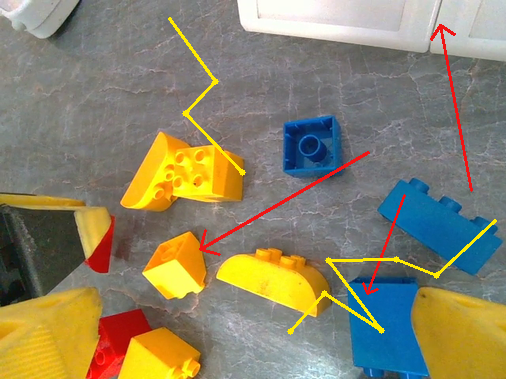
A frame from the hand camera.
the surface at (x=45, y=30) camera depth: 360mm.
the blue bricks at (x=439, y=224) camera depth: 138mm.
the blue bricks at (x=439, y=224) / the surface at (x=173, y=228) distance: 185mm.
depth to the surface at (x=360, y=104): 196mm.
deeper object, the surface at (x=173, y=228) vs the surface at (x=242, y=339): The surface at (x=173, y=228).
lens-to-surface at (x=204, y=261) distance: 229mm.
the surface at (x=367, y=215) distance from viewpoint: 183mm.
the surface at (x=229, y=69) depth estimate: 248mm.
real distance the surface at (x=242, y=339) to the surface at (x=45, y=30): 403mm.
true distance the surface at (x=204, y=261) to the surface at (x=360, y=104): 153mm.
